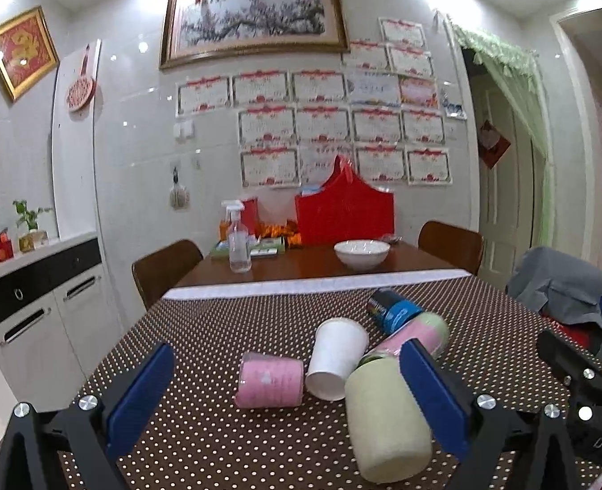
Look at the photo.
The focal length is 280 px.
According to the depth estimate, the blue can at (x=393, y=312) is 15 inches from the camera.
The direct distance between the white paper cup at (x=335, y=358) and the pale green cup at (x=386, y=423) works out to 5 inches.
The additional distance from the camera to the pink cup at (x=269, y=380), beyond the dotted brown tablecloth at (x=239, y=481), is 3 inches.
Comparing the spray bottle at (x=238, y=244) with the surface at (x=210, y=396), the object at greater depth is the spray bottle at (x=238, y=244).
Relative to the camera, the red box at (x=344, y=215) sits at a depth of 44 inches.
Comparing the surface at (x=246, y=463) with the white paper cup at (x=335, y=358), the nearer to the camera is the surface at (x=246, y=463).
